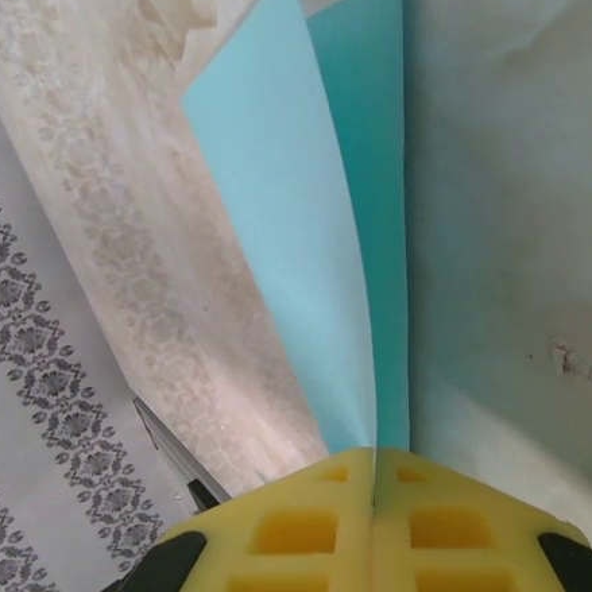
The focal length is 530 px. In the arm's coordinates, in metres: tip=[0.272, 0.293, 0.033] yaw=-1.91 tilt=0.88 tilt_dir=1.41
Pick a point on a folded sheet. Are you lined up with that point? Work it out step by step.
Folded sheet: pixel (291, 213)
Spot straight below the gripper: (469, 406)
Error right in the picture ≈ -0.050 m
Error up in the picture ≈ 0.026 m
Picture right, in the arm's axes = (cos(yaw), sin(yaw)) = (cos(-1.91), sin(-1.91)) = (-0.333, -0.943)
Picture up, in the arm's axes = (-sin(yaw), cos(yaw)) = (0.943, -0.333)
Move = error right × picture right + error up × picture up = -0.050 × (-0.333, -0.943) + 0.026 × (0.943, -0.333) = (0.041, 0.038) m
Goal = tip + move = (0.272, 0.293) + (0.041, 0.038) = (0.313, 0.331) m
Length of the move = √(0.041² + 0.038²) = 0.056 m
Lined up (within 0.02 m)? 0.056 ≥ 0.02, so no
